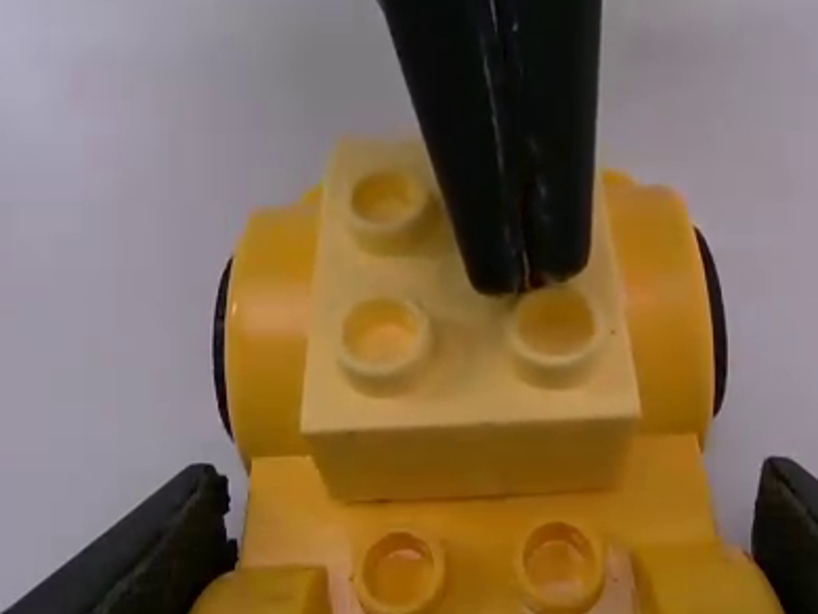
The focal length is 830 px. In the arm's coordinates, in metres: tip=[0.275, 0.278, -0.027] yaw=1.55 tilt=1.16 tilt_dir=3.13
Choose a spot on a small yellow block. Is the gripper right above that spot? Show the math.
Small yellow block: pixel (447, 390)
Going straight down, the gripper lands at: (495, 512)
Gap right in the picture ~ -0.003 m
Gap up in the picture ~ 0.002 m
Picture right, in the arm's axes = (cos(yaw), sin(yaw)) = (cos(1.55), sin(1.55)) = (0.021, 1.000)
Picture up, in the arm's axes = (-sin(yaw), cos(yaw)) = (-1.000, 0.021)
Move = gap right * picture right + gap up * picture up = -0.003 * (0.021, 1.000) + 0.002 * (-1.000, 0.021) = (-0.002, -0.003) m
Target = tip + move = (0.275, 0.278) + (-0.002, -0.003) = (0.273, 0.275) m
Length of the move = sqrt((-0.002)**2 + (-0.003)**2) = 0.004 m
Lined up (within 0.02 m)? 0.004 < 0.02, so yes
